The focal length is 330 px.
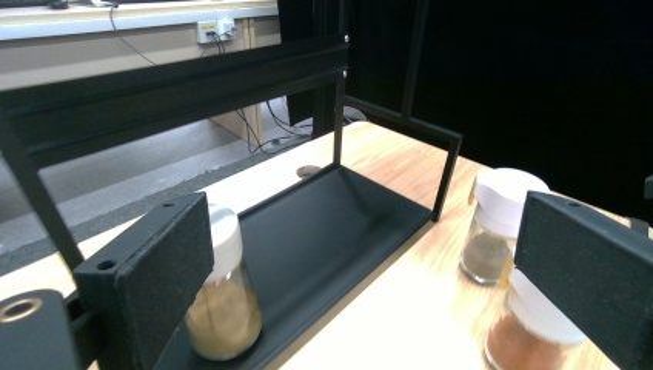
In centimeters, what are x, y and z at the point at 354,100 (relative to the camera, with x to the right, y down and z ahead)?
(4.4, -12.4, 49.6)

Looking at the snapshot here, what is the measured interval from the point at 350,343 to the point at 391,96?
2.787ft

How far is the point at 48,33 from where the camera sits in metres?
1.114

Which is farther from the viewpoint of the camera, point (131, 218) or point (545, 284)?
point (131, 218)

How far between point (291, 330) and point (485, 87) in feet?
2.324

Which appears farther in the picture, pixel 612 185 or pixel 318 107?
pixel 318 107

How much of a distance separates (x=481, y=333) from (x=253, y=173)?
0.410 m

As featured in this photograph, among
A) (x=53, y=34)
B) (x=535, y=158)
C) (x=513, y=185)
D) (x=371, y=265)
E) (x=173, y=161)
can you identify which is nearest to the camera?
(x=513, y=185)

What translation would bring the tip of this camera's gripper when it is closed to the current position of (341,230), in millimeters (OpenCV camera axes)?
(10, 55, 333)

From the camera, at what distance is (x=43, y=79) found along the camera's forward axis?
1160 millimetres

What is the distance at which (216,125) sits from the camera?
2.328 metres

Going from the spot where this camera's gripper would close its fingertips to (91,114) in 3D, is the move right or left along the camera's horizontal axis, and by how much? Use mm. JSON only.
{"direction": "left", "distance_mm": 194}

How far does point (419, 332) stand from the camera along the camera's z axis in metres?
0.338

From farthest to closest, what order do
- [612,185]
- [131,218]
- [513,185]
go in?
[131,218], [612,185], [513,185]

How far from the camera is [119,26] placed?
49.27 inches

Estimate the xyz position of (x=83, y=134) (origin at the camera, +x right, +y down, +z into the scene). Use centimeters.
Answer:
(-19.0, -3.9, 26.1)

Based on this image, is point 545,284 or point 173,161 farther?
point 173,161

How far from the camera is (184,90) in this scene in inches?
12.46

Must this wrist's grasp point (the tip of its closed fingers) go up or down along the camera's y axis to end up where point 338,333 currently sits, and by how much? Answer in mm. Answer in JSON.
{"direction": "down", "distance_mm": 142}

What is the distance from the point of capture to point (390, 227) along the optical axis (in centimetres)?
45.3

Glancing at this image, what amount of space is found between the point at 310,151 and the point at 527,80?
483 millimetres

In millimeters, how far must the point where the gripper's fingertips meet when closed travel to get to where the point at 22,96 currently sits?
251

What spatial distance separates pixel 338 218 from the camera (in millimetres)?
467

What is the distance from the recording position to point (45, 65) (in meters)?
1.152

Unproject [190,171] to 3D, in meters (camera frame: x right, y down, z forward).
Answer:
(-0.738, -0.069, 1.820)

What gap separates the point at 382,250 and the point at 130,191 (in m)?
1.603

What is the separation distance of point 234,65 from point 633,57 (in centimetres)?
65.7
